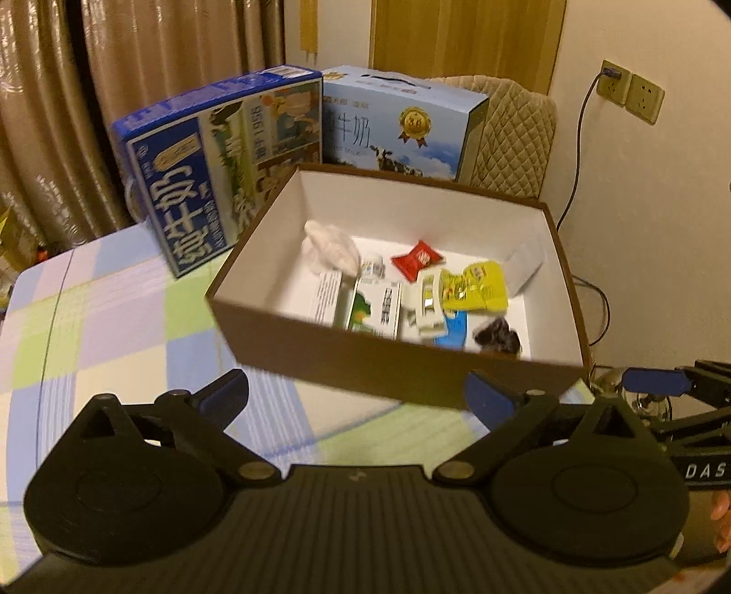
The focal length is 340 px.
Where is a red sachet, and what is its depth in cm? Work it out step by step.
Pixel: (422, 256)
Edges: (400, 271), (432, 248)
Size in the image = √((432 - 400)² + (271 - 248)²) = 39 px
True size ≈ 4.7 cm
Depth = focal length · true size / size in the image = 340 · 4.7 / 39 = 41.0 cm
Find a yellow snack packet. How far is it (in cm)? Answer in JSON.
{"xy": [480, 287], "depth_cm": 34.7}
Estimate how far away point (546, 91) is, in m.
0.547
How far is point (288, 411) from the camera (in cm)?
27.8
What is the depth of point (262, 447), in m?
0.255
